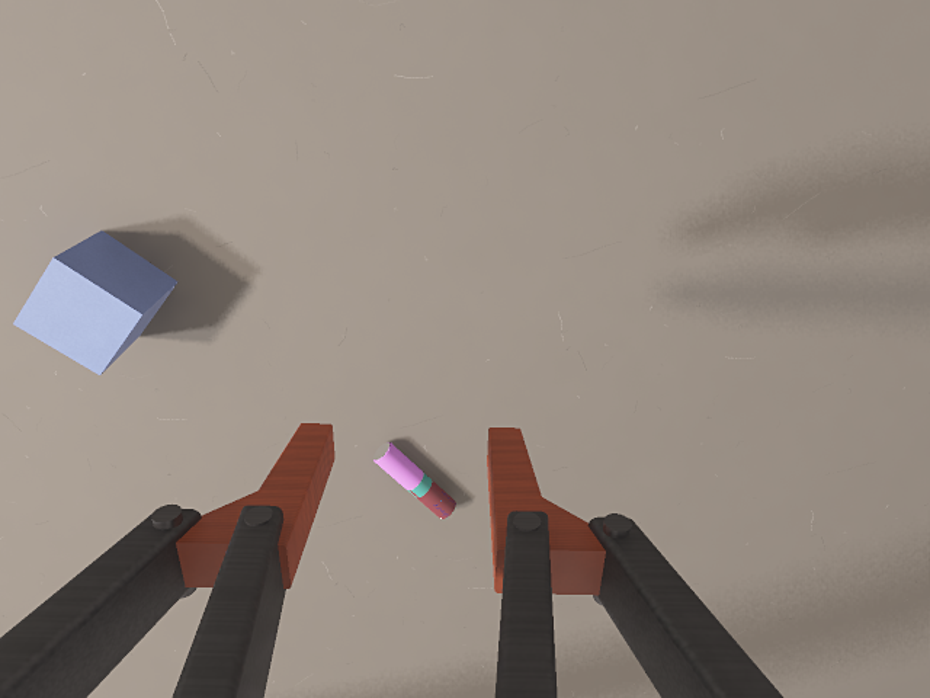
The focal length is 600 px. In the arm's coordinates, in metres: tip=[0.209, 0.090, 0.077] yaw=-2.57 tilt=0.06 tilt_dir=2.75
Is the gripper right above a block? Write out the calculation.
Block: pixel (95, 301)
Where the gripper would land: (423, 276)
Offset right in the image ≈ -0.105 m
Offset up in the image ≈ 0.001 m
Image right, in the arm's axes = (cos(yaw), sin(yaw)) = (cos(-2.57), sin(-2.57)) = (-0.841, -0.541)
Image up, in the arm's axes = (-sin(yaw), cos(yaw)) = (0.541, -0.841)
Move = offset right × image right + offset up × image up = -0.105 × (-0.841, -0.541) + 0.001 × (0.541, -0.841) = (0.089, 0.056) m
Target = tip + move = (0.209, 0.090) + (0.089, 0.056) = (0.298, 0.146) m
Distance to move = √(0.089² + 0.056²) = 0.105 m
Lined up (within 0.02 m)? 0.105 ≥ 0.02, so no
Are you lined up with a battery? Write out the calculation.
Battery: pixel (414, 480)
Where the gripper would land: (423, 276)
Offset right in the image ≈ -0.004 m
Offset up in the image ≈ -0.090 m
Image right, in the arm's axes = (cos(yaw), sin(yaw)) = (cos(-2.57), sin(-2.57)) = (-0.841, -0.541)
Image up, in the arm's axes = (-sin(yaw), cos(yaw)) = (0.541, -0.841)
Move = offset right × image right + offset up × image up = -0.004 × (-0.841, -0.541) + (-0.090) × (0.541, -0.841) = (-0.045, 0.078) m
Target = tip + move = (0.209, 0.090) + (-0.045, 0.078) = (0.164, 0.168) m
Distance to move = √((-0.045)² + 0.078²) = 0.090 m
Lined up (within 0.02 m)? 0.090 ≥ 0.02, so no
